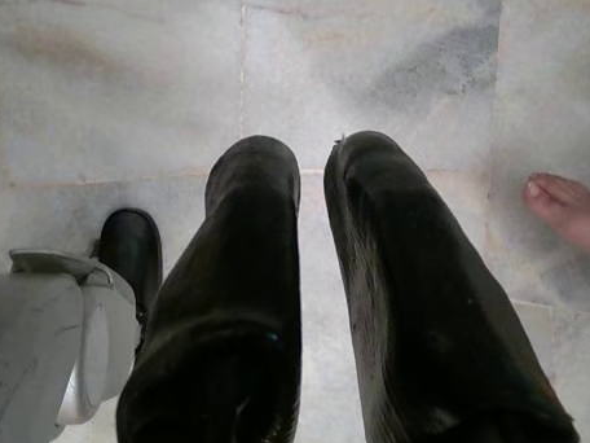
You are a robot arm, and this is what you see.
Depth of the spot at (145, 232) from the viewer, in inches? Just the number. 24.1
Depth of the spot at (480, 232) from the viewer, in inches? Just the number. 27.3
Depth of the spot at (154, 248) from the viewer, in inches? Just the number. 24.2
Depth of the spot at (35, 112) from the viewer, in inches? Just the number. 23.8
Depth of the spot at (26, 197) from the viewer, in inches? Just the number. 24.2
